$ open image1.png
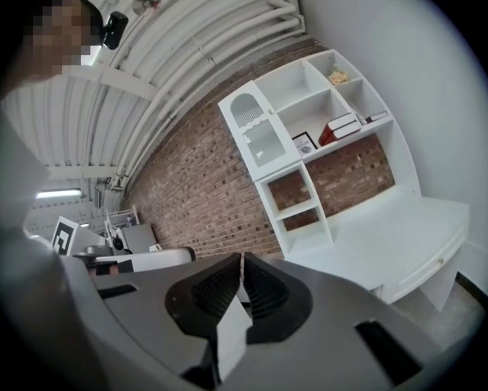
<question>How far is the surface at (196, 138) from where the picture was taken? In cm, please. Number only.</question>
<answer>128</answer>
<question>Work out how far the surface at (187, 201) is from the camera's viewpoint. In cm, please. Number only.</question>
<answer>141</answer>
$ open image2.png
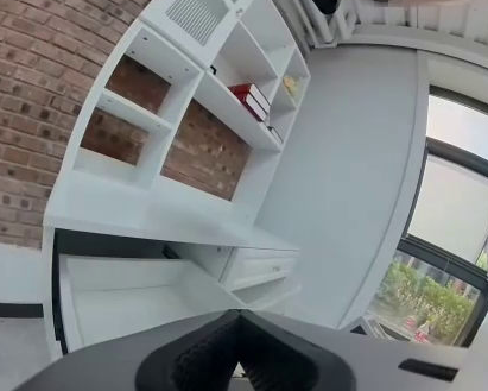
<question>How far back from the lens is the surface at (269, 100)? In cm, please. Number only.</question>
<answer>95</answer>
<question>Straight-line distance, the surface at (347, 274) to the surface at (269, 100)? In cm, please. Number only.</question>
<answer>114</answer>
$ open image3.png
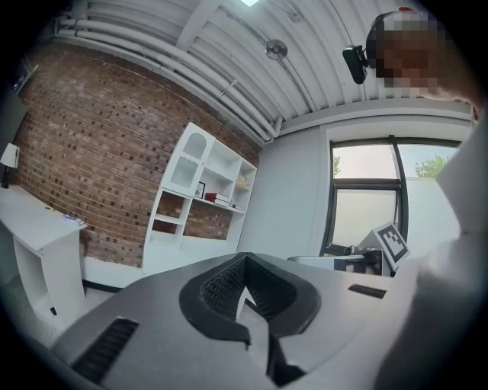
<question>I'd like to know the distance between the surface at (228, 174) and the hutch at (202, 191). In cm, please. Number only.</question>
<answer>40</answer>
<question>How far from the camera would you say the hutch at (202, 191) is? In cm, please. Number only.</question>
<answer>129</answer>
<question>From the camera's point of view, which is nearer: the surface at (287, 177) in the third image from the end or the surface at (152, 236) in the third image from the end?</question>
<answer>surface at (287, 177) in the third image from the end</answer>
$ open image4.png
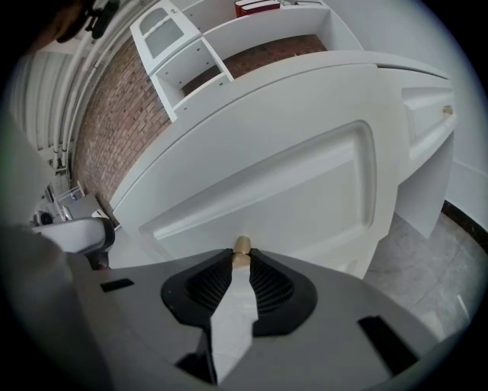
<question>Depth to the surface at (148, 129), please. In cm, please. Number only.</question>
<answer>70</answer>
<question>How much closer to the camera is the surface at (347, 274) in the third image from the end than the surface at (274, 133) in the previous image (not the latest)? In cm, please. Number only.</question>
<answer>61</answer>
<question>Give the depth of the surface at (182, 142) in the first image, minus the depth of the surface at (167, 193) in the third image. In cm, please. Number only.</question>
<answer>27</answer>
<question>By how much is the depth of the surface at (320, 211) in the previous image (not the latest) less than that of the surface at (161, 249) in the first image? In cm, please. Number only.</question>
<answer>25</answer>
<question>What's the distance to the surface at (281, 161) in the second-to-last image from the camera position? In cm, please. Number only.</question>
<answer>173</answer>
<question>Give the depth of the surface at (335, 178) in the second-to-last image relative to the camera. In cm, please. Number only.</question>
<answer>138</answer>
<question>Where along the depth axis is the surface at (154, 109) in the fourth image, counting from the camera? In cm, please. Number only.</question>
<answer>63</answer>
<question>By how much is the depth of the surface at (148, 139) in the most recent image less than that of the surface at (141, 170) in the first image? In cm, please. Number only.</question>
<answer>120</answer>
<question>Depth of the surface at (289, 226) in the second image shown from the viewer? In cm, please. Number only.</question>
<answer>128</answer>
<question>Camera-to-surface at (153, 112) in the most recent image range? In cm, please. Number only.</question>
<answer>64</answer>
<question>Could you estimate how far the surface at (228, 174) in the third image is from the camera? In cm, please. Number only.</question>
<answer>145</answer>
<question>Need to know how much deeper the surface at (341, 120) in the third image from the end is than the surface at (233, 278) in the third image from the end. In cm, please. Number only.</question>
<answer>82</answer>
